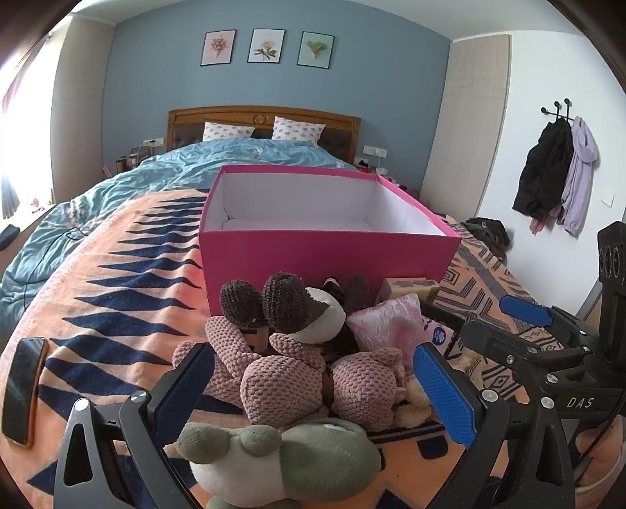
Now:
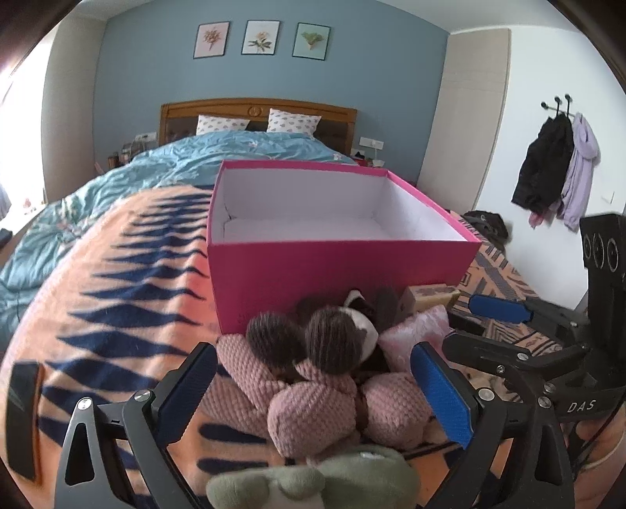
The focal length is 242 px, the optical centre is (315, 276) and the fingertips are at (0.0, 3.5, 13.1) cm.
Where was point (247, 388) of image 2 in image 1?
[225, 359]
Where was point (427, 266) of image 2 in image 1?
[408, 260]
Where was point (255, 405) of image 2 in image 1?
[232, 374]
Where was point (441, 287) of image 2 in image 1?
[420, 281]
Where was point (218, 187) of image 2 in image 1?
[216, 187]
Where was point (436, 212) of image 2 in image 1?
[421, 212]
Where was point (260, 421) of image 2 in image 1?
[236, 389]
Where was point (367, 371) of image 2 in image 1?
[340, 352]
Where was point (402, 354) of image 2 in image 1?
[370, 336]
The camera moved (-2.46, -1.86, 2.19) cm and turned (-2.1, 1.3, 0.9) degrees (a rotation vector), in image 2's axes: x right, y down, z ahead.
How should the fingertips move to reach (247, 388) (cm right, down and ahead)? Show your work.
In image 1: (225, 359)
Lens distortion: too large to triangulate
Depth by eye ≈ 15.1 cm
Right of the camera ≈ -4.7 cm
Down from the camera ≈ 7.8 cm
From the fingertips = (right, down, depth) - fingertips = (-4.7, 7.8, 15.1) - (0.0, 3.5, 13.1) = (-4.7, 4.3, 2.0) cm
Between the fingers? no
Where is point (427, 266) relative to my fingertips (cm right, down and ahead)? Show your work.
In image 1: (408, 260)
Lens distortion: too large to triangulate
Depth by eye ≈ 22.9 cm
Right of the camera ≈ 11.5 cm
Down from the camera ≈ -1.0 cm
From the fingertips = (right, down, depth) - fingertips = (11.5, -1.0, 22.9) - (0.0, 3.5, 13.1) = (11.5, -4.5, 9.8) cm
Between the fingers? no
